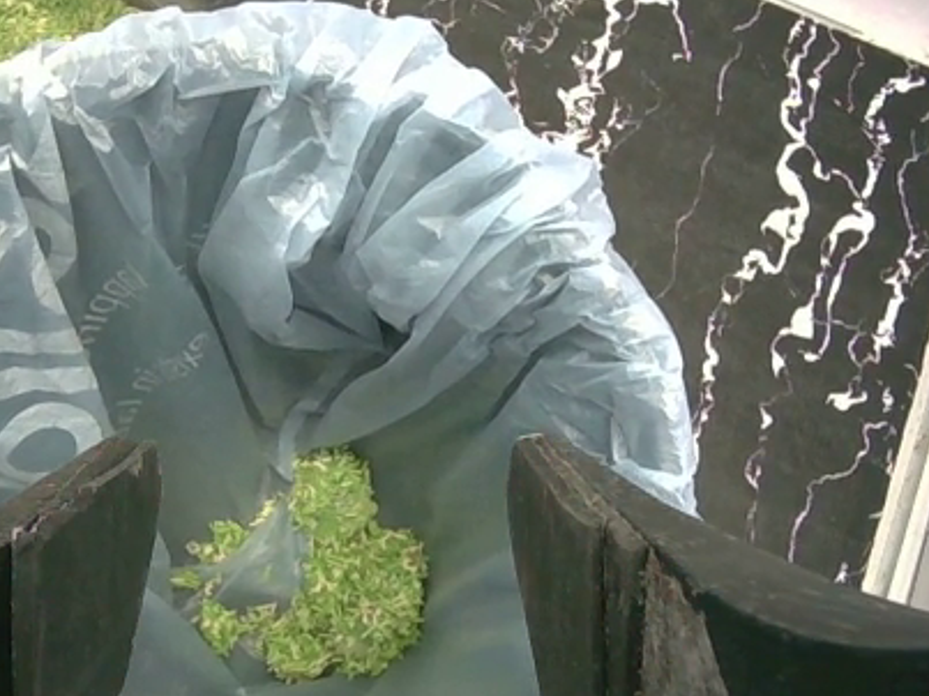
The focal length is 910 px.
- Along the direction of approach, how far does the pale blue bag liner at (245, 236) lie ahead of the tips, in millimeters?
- 110 mm
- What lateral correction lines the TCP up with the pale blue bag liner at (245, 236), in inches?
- 0.8 in to the left
